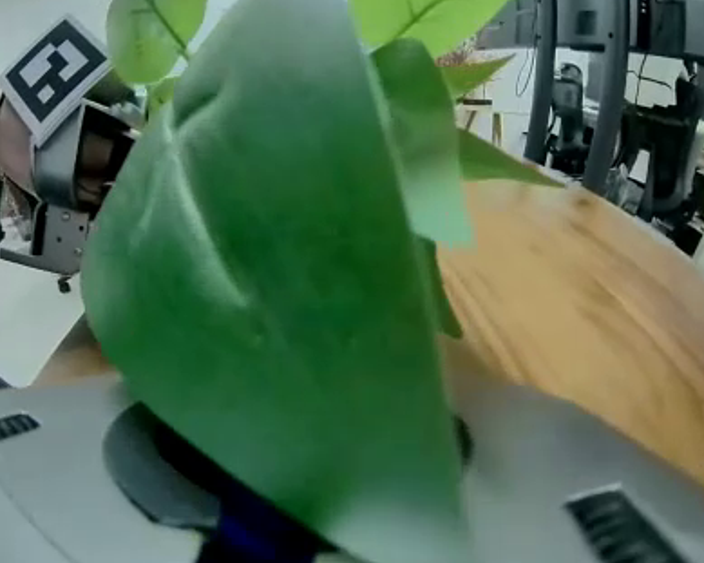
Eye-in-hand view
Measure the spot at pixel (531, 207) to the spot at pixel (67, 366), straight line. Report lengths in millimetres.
~465 mm.

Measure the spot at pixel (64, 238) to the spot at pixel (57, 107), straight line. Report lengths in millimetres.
~76 mm.

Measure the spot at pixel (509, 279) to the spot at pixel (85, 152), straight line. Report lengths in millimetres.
~301 mm.

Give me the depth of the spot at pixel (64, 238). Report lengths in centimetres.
~10.6 cm.

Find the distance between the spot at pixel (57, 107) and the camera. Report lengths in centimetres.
~6.9 cm.

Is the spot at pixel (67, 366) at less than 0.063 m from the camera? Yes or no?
No.

